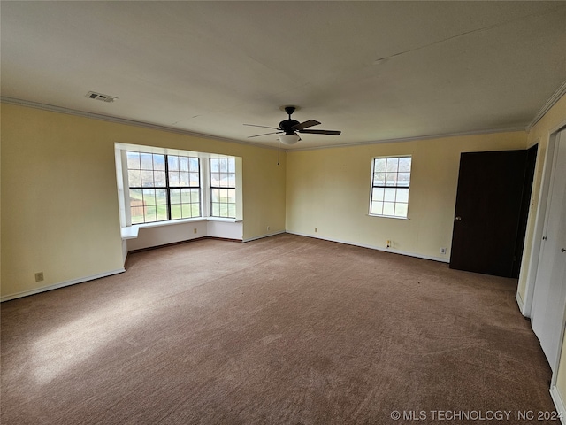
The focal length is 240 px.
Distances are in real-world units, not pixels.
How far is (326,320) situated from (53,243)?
3.64m

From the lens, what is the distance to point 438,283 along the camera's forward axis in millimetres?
3580

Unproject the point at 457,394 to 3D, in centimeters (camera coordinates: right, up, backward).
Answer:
(125, -130, -171)

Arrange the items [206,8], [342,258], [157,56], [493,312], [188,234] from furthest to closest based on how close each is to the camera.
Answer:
[188,234]
[342,258]
[493,312]
[157,56]
[206,8]

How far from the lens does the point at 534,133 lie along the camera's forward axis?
3316mm

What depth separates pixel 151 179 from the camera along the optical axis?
5227 millimetres

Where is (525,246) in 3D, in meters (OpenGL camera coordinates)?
(3.04, -0.43, -2.99)

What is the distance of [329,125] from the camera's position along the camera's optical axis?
3783 mm

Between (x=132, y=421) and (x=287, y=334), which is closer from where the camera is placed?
(x=132, y=421)

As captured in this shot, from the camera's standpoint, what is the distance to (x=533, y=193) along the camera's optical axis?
2.92 metres

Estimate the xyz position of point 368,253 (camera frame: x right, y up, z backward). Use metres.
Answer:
(1.81, -0.87, -5.07)

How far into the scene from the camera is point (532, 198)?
2928mm

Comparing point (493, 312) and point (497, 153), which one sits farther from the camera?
point (497, 153)

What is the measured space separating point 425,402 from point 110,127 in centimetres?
475

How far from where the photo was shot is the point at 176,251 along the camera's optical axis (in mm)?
5047

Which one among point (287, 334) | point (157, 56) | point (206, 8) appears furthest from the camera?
point (287, 334)

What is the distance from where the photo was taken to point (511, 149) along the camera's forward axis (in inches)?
152

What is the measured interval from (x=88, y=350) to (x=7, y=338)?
2.85ft

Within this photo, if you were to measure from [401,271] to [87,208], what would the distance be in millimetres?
4965

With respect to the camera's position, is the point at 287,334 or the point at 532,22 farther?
the point at 287,334

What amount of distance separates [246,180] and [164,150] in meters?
1.82

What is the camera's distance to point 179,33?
149 cm

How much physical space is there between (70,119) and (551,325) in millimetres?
5673
